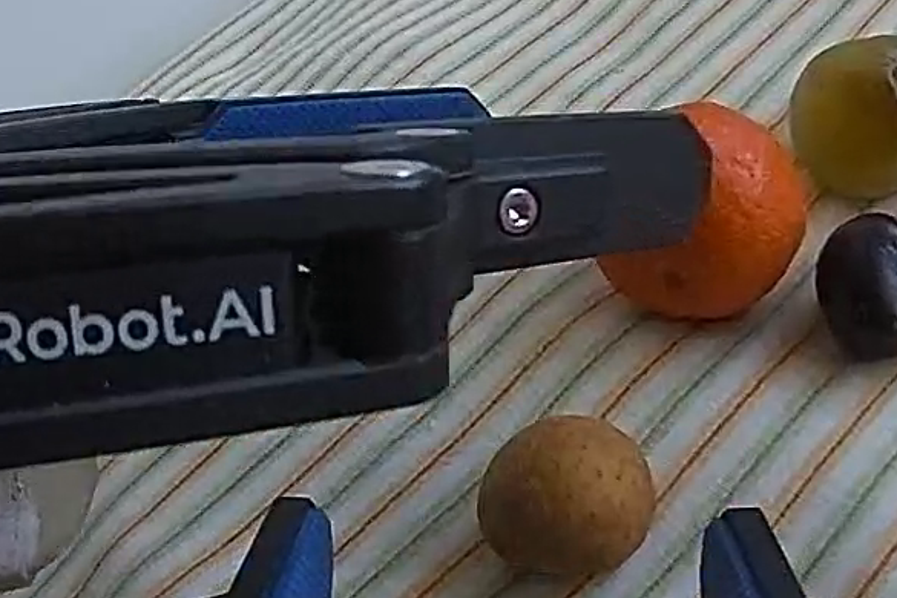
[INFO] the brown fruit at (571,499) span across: 2.7 cm
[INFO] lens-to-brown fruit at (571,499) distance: 13.5 cm
